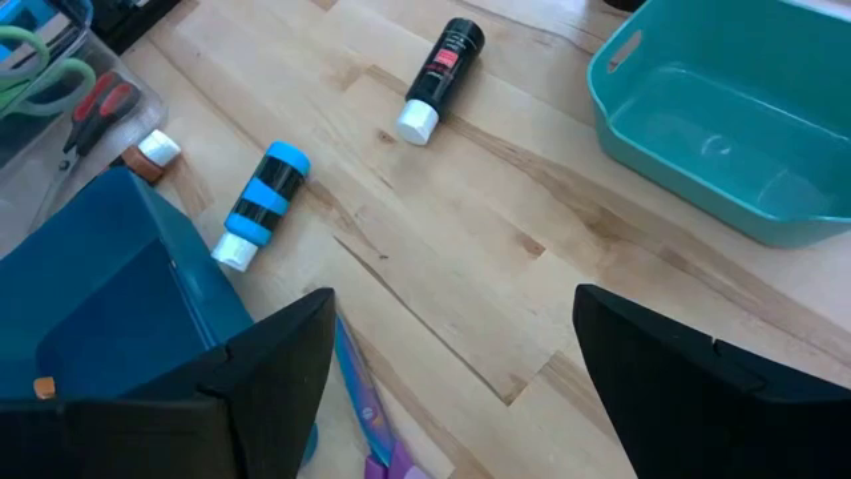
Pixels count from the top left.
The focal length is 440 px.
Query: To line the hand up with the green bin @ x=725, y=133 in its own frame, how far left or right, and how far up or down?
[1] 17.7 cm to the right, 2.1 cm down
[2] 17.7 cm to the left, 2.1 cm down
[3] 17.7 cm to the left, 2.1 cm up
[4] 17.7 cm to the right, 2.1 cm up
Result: [4] 17.7 cm to the right, 2.1 cm up
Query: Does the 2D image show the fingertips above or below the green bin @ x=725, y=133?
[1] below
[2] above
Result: [1] below
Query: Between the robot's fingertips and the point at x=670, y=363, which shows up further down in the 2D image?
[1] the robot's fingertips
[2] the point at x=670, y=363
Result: [2] the point at x=670, y=363
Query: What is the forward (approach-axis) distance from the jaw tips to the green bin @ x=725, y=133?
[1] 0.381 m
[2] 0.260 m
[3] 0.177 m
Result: [3] 0.177 m
